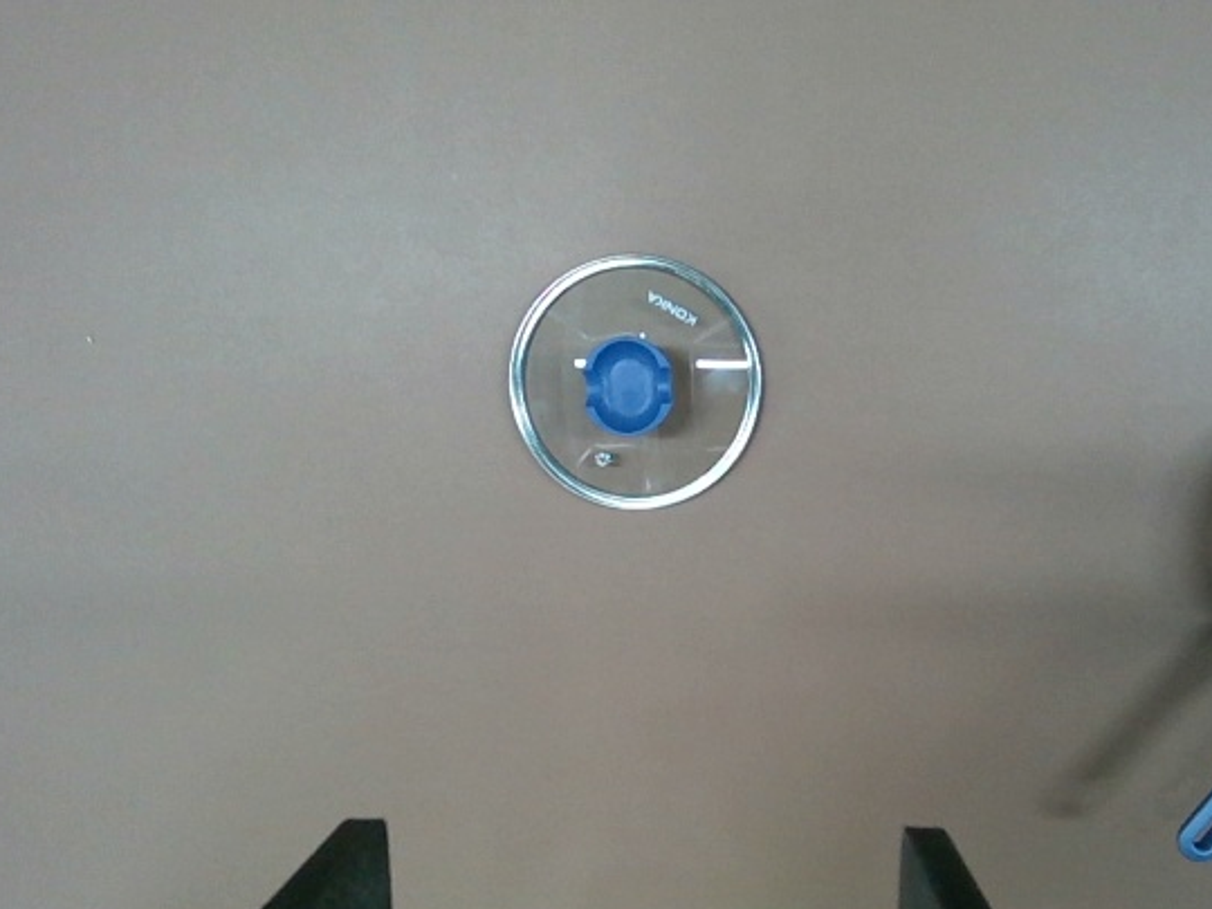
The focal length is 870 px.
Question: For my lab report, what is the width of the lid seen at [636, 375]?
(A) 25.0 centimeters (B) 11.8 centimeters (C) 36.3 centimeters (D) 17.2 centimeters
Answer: D

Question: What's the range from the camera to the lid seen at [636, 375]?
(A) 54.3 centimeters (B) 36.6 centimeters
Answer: A

